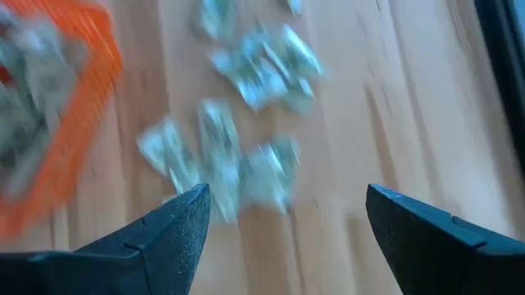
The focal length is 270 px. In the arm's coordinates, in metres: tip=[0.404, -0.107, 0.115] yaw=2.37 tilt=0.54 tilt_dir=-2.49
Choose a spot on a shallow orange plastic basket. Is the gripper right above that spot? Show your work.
Shallow orange plastic basket: pixel (80, 19)
Spot straight below the gripper: (267, 194)
Error right in the image ≈ -0.136 m
Error up in the image ≈ 0.121 m
Image right, in the arm's axes = (cos(yaw), sin(yaw)) = (cos(2.37), sin(2.37)) = (-0.717, 0.697)
Image up, in the arm's axes = (-sin(yaw), cos(yaw)) = (-0.697, -0.717)
Move = error right · image right + error up · image up = -0.136 · (-0.717, 0.697) + 0.121 · (-0.697, -0.717) = (0.013, -0.182) m
Target = tip + move = (0.404, -0.107) + (0.013, -0.182) = (0.417, -0.289) m
Distance to move = √(0.013² + (-0.182)²) = 0.182 m
Lined up (within 0.02 m)? 0.182 ≥ 0.02, so no
